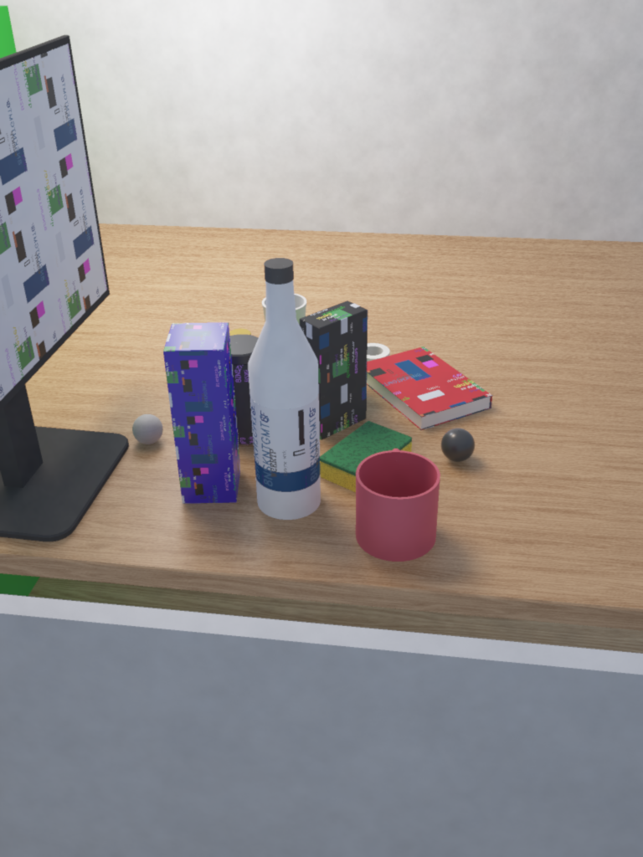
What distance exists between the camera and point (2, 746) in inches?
29.84

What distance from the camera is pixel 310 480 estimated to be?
1.002 metres

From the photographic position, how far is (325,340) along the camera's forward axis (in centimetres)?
108.7

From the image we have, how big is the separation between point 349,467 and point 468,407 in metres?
0.238

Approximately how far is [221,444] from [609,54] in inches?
43.72

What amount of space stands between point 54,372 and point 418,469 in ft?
2.092

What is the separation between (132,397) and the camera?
1.265 metres

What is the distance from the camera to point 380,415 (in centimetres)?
121.2

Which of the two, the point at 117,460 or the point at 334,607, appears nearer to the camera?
the point at 117,460

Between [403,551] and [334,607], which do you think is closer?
[403,551]

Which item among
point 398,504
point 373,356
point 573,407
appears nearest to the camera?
point 398,504

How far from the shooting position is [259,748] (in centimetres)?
71.0

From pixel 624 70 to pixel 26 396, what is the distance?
1.224 metres

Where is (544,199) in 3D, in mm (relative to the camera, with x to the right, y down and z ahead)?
(444, -456, 1741)

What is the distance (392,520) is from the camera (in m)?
0.925

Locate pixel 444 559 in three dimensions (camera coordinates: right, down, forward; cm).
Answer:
(13.4, 14.3, 95.6)

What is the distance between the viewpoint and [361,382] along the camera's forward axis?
1165 millimetres
